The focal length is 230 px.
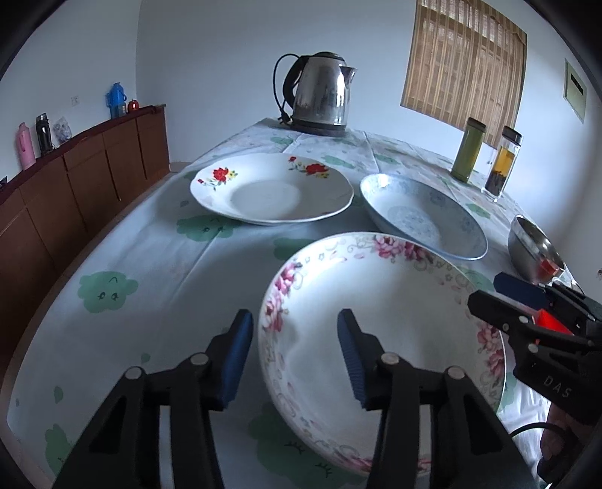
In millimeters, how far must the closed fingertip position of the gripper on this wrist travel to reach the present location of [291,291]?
19

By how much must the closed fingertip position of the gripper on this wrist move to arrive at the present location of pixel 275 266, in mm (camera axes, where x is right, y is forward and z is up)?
(-15, 53, 27)

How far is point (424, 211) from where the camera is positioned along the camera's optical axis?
281 mm

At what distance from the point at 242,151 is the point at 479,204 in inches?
20.02

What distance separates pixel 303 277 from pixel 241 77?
6.646 ft

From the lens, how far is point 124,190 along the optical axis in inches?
60.54

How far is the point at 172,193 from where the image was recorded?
25.6 cm

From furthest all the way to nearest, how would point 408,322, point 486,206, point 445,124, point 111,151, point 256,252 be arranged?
point 445,124, point 111,151, point 486,206, point 256,252, point 408,322

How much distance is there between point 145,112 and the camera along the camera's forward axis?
1.443 meters

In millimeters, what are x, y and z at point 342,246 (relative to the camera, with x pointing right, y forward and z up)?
(37, 173, 8)

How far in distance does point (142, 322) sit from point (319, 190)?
0.229 metres

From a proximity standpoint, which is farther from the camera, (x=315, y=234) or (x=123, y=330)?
(x=315, y=234)

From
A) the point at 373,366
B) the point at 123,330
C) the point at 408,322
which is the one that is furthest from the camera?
the point at 408,322

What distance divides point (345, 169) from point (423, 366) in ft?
1.079

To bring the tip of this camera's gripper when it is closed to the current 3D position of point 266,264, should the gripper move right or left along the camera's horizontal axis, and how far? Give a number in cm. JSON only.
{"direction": "left", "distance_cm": 2.2}

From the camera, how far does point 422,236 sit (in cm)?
23.6

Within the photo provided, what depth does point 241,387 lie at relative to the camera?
11.2 cm

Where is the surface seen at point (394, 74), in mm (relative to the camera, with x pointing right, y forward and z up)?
(768, 1225, 1403)

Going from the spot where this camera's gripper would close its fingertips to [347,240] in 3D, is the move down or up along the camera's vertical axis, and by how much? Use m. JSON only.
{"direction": "up", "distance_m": 0.048}

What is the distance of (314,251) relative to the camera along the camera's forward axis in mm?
161

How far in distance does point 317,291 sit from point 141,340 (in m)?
0.127

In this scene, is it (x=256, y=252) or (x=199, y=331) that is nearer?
(x=199, y=331)

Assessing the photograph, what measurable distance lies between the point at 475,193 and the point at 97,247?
73.0 cm

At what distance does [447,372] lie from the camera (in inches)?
2.47

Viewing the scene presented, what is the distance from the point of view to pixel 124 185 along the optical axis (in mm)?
1530

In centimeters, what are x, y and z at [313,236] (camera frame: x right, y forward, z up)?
(1.8, 21.6, 1.9)
